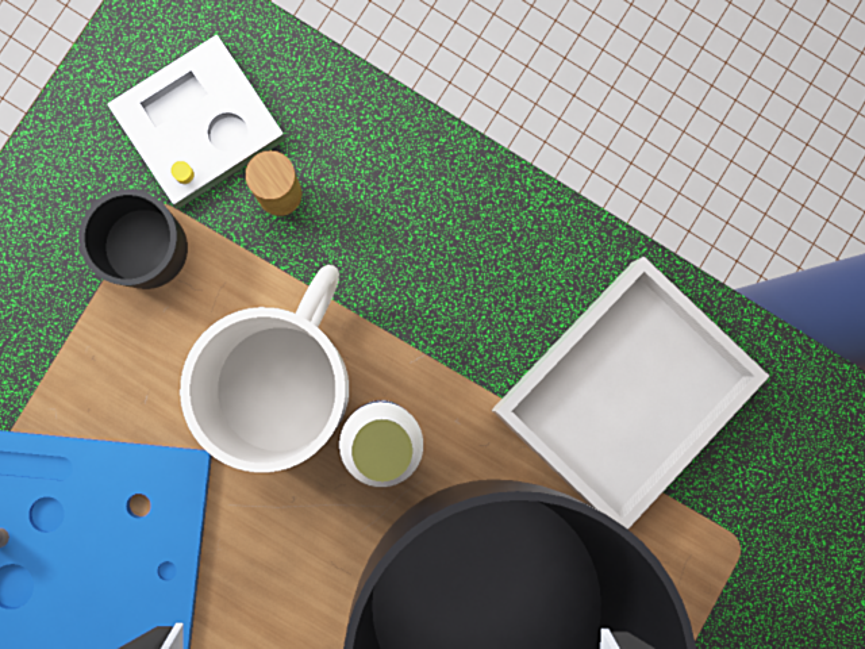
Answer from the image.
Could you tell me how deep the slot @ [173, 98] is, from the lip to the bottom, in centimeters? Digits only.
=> 1.2
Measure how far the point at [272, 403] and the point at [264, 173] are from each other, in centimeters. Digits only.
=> 14.5
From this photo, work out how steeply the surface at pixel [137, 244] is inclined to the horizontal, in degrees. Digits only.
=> 0
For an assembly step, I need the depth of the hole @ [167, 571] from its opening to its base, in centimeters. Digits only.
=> 0.4
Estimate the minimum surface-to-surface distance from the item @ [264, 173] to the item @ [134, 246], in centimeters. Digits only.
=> 5.0
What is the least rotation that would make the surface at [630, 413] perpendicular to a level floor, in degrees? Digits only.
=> 90
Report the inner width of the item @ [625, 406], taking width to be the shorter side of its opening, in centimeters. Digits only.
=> 9.6
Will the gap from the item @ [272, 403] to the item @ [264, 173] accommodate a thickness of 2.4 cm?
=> Yep.
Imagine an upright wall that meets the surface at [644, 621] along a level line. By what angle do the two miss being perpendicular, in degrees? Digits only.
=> 86
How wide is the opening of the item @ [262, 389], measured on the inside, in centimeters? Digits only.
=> 8.0
